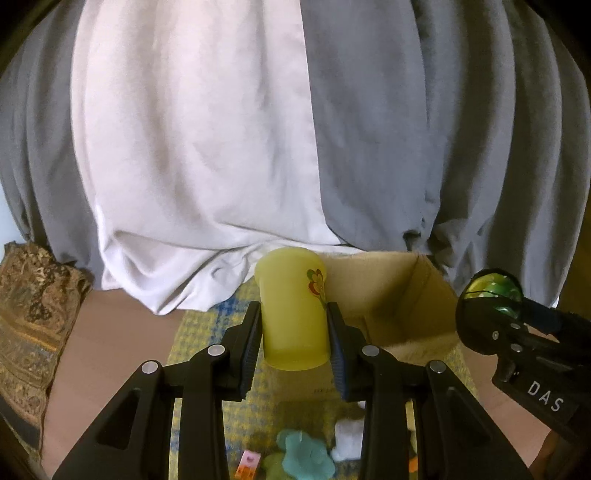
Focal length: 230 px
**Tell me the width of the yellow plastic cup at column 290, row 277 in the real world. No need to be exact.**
Roughly 30 millimetres.

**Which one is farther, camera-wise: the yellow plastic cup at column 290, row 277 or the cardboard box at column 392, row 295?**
The cardboard box is deeper.

